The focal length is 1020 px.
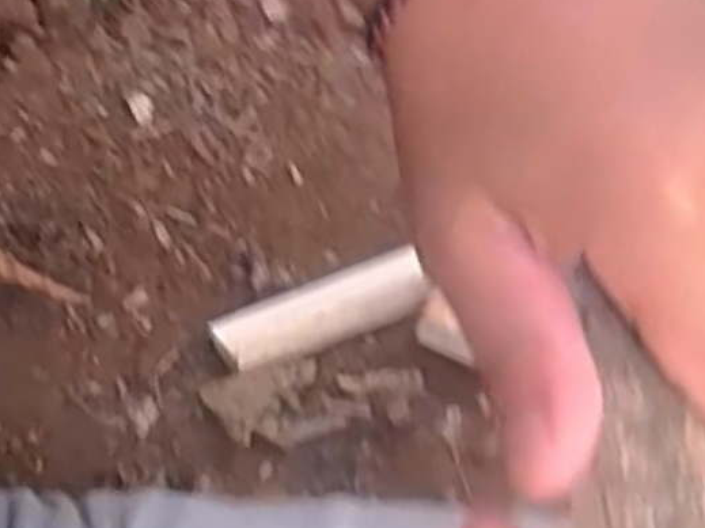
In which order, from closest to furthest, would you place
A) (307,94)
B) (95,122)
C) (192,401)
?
(192,401)
(95,122)
(307,94)

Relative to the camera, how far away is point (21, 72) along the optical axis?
0.770 m

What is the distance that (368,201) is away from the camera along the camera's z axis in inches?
31.83

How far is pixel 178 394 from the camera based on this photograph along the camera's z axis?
0.664 metres

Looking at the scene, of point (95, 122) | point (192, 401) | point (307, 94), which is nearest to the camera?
point (192, 401)

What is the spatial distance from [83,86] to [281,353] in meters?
0.274

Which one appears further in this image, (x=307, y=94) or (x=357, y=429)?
(x=307, y=94)

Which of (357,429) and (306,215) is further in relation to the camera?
(306,215)

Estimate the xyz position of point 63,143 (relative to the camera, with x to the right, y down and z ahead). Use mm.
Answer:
(-211, -88, 741)

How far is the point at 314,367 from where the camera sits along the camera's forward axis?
0.697 meters

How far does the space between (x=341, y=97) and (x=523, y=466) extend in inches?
28.13

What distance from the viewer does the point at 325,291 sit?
0.713m

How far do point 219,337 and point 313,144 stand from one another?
216 mm

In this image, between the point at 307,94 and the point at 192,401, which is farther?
the point at 307,94

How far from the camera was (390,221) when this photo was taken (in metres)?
0.800

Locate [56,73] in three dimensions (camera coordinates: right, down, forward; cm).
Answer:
(-22.8, -14.5, 78.2)

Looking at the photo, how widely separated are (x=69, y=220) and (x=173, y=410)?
16.0 cm

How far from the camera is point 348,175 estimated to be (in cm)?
82.0

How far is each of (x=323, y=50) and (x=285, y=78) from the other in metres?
0.051

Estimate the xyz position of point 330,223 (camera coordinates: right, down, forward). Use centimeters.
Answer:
(-1.8, -3.1, 78.7)

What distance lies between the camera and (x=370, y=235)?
2.587ft

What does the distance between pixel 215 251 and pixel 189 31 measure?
219 mm

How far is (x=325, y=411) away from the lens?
67.3cm
